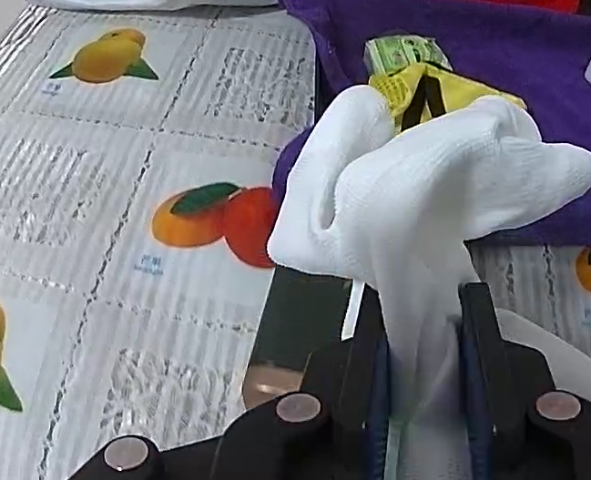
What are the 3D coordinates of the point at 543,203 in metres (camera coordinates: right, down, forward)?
(0.062, -0.008, 0.132)

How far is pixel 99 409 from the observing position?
0.811 ft

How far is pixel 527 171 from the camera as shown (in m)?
0.124

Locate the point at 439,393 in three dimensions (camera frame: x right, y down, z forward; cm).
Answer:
(2.6, 3.0, 10.2)

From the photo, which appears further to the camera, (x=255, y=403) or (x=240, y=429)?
(x=255, y=403)

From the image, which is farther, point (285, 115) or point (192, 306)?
point (285, 115)

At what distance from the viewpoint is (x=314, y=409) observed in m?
0.084

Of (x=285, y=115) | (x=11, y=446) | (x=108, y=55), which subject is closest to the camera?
(x=11, y=446)

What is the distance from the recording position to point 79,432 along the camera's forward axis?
0.240 meters

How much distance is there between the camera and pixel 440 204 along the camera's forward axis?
0.106m

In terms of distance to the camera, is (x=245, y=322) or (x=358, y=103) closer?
(x=358, y=103)

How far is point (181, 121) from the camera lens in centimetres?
35.8

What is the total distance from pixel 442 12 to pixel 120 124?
10.12 inches

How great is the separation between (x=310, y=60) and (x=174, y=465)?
36.0 centimetres

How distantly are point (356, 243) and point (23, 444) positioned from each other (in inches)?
8.62

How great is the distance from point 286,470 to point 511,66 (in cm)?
40.5

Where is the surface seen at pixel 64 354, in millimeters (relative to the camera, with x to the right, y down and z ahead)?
(-118, 59, 262)

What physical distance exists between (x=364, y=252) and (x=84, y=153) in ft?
0.939

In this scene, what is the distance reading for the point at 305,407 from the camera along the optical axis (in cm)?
8.5

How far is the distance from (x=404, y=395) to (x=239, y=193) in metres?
0.234

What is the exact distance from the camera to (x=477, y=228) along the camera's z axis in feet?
0.390

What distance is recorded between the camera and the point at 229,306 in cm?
28.4

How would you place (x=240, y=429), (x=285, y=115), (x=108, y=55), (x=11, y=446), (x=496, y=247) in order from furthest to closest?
(x=108, y=55) > (x=285, y=115) > (x=496, y=247) > (x=11, y=446) > (x=240, y=429)
